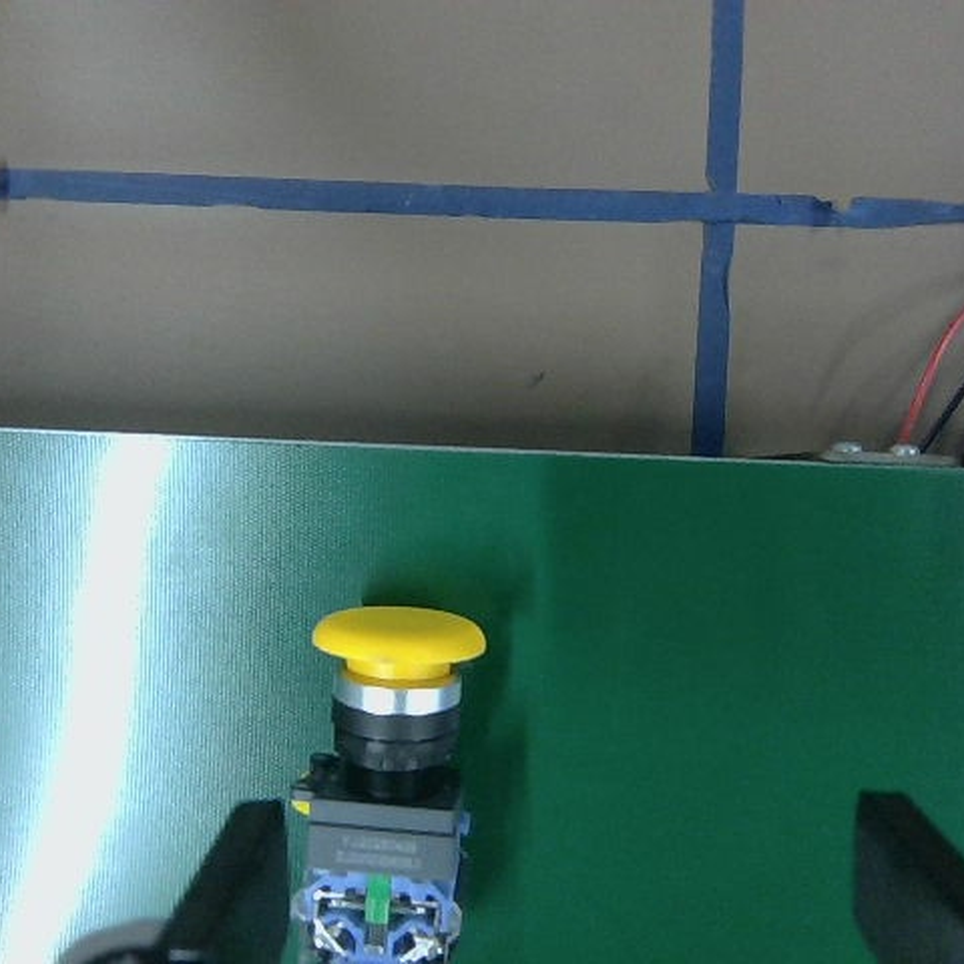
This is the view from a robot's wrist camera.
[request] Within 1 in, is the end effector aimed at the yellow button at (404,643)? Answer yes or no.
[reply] No.
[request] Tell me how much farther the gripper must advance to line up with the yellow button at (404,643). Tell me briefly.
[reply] Looks like 1.9 in.
